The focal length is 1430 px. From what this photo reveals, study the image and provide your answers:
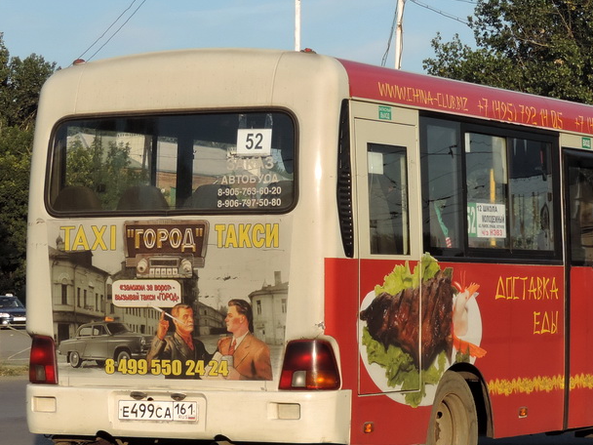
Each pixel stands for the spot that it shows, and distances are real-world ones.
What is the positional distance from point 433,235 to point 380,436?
5.12 feet

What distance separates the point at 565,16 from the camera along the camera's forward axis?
52319 mm

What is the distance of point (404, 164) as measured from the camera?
9.97 metres

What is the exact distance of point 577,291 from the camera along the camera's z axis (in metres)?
12.0

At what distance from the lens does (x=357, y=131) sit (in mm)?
9534

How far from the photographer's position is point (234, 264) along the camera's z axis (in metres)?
9.28

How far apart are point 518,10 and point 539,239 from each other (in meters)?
42.2

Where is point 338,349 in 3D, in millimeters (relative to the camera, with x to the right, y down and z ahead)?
(270, 810, 9120)

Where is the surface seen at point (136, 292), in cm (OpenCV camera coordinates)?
(-106, 46, 956)

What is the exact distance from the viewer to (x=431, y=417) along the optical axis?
1003 centimetres

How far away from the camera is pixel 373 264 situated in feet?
31.2

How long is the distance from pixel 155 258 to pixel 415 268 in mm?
1799

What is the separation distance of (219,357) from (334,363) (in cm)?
76

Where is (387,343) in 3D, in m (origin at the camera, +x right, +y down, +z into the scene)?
(0.61, 0.81, 9.63)

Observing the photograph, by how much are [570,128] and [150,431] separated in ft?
15.8

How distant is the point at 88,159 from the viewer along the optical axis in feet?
32.9

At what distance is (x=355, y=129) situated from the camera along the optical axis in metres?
9.51

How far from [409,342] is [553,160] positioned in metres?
2.76
